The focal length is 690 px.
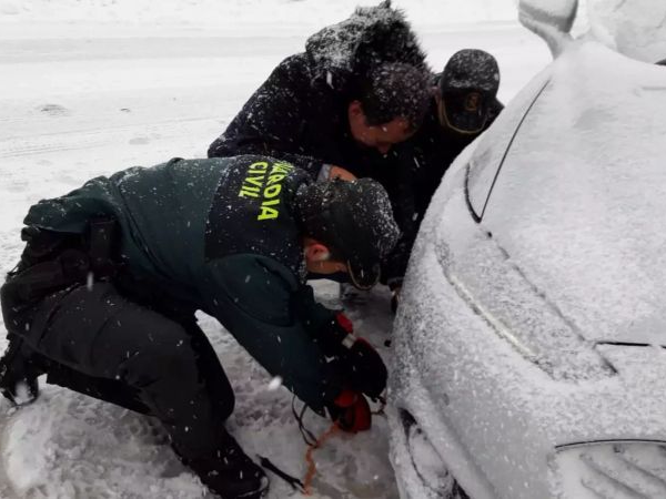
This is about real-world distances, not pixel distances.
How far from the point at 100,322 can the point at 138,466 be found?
46 cm

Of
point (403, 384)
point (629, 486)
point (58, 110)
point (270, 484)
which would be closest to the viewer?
point (629, 486)

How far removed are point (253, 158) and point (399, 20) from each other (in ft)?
3.95

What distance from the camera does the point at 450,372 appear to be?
1484 millimetres

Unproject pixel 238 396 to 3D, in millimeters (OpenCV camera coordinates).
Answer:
(-327, 506, 2347)

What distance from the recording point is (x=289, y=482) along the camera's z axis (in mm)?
2024

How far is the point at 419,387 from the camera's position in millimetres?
1588

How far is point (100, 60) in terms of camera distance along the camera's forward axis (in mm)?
6257

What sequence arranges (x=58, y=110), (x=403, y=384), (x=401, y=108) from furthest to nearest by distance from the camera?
(x=58, y=110), (x=401, y=108), (x=403, y=384)

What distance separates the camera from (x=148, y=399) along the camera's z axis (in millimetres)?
1892

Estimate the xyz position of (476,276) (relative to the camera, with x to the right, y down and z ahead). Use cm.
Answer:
(33, 6, 157)

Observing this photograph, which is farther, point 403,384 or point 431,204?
point 431,204

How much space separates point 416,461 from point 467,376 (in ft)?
0.90

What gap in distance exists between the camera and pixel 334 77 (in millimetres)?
2728

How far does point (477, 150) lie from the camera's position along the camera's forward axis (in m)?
2.08

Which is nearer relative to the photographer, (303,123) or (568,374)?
(568,374)

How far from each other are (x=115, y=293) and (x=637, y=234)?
1.40 meters

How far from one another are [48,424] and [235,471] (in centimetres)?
64

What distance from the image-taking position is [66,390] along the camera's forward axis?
2.27m

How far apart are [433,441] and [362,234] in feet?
1.76

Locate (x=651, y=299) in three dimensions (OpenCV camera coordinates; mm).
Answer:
(587, 93, 1296)

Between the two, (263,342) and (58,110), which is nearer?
(263,342)

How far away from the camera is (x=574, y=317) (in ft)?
4.47
